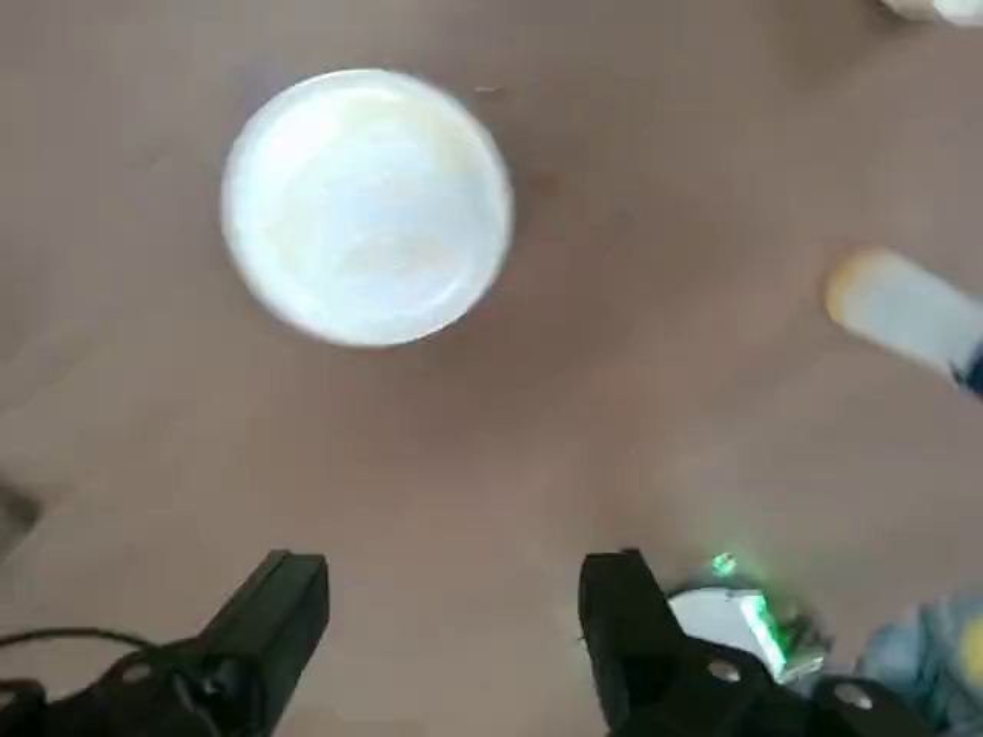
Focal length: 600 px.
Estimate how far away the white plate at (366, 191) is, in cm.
39.0
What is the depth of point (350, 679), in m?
0.655
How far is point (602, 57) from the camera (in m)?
0.388
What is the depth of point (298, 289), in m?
0.418
